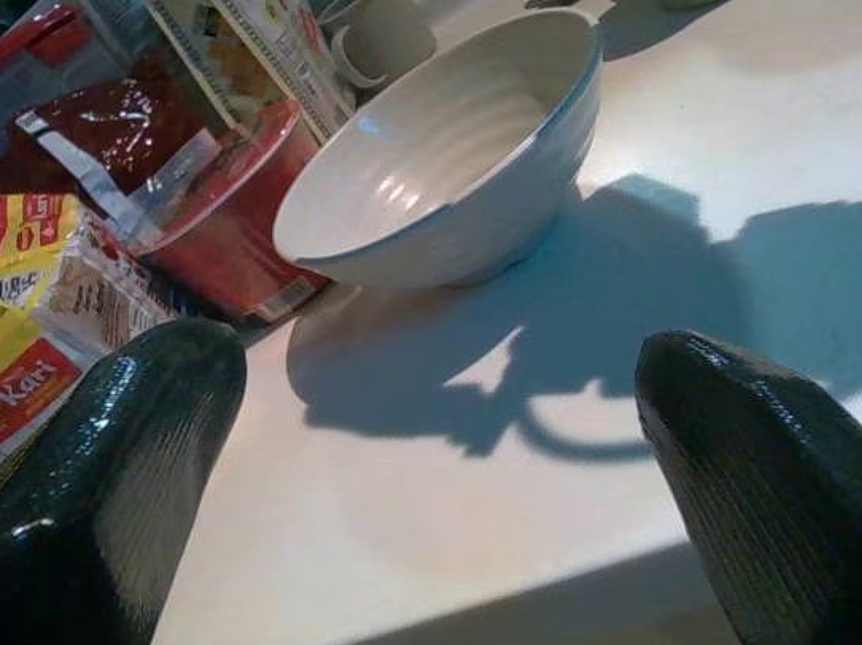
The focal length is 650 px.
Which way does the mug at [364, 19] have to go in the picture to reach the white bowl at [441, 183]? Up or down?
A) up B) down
B
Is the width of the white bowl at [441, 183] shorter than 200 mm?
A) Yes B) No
A
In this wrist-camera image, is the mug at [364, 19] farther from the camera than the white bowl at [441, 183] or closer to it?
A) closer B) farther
B
